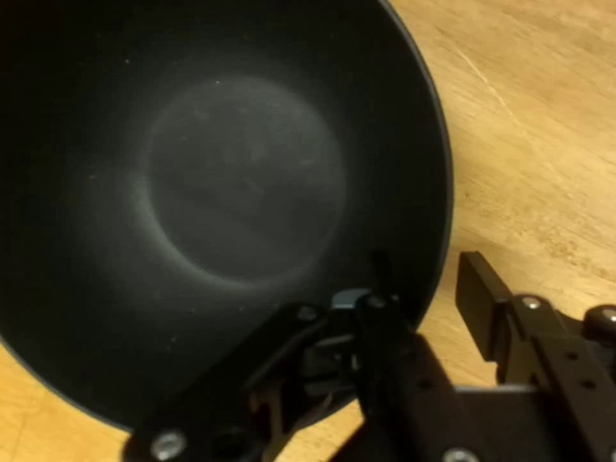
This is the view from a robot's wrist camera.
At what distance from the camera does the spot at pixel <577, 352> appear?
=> Approximately 9.4 centimetres.
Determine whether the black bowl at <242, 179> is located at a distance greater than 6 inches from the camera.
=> Yes.
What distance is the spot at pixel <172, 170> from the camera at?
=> About 21.9 centimetres from the camera.
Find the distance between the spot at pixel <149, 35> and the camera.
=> 18.6 centimetres.
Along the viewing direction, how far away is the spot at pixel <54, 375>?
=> The depth is 17.7 centimetres.
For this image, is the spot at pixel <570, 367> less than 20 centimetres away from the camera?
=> Yes.
